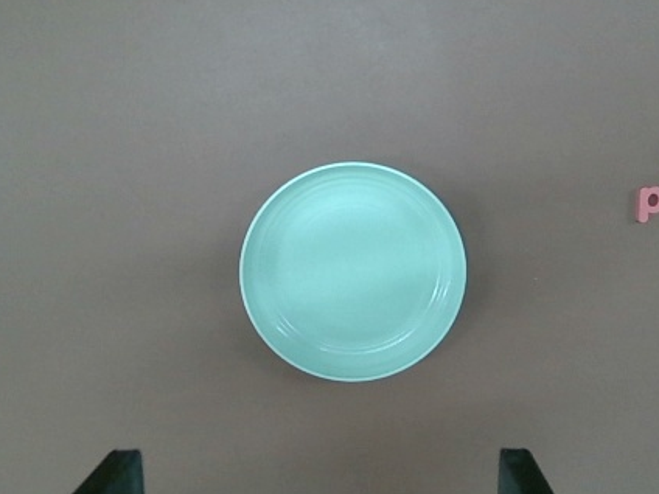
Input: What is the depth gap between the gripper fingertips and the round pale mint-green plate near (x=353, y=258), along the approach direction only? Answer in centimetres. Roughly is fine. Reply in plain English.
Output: In the gripper's forward direction, the gap from the tips to the round pale mint-green plate near (x=353, y=258) measures 38 centimetres.
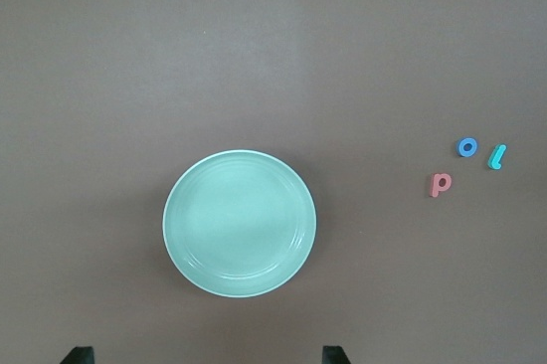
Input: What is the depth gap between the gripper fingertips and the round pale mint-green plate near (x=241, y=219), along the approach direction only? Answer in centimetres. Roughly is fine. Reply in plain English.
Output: In the gripper's forward direction, the gap from the tips to the round pale mint-green plate near (x=241, y=219) measures 36 centimetres.
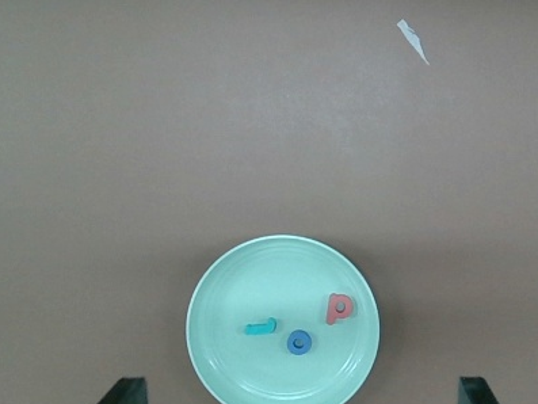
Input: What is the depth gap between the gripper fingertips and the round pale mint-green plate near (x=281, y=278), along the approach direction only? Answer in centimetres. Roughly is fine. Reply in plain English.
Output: In the gripper's forward direction, the gap from the tips to the round pale mint-green plate near (x=281, y=278) measures 39 centimetres.
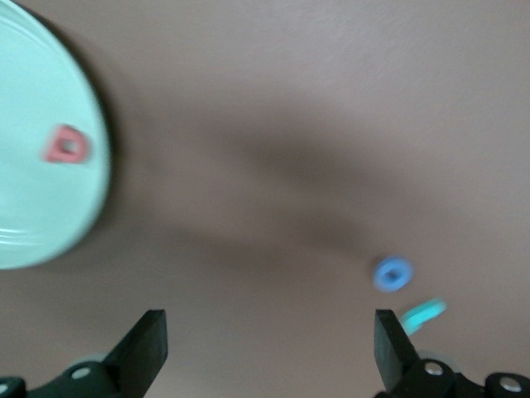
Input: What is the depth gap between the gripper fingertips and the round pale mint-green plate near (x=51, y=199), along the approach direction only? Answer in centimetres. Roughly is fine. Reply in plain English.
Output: In the gripper's forward direction, the gap from the tips to the round pale mint-green plate near (x=51, y=199) measures 11 centimetres.
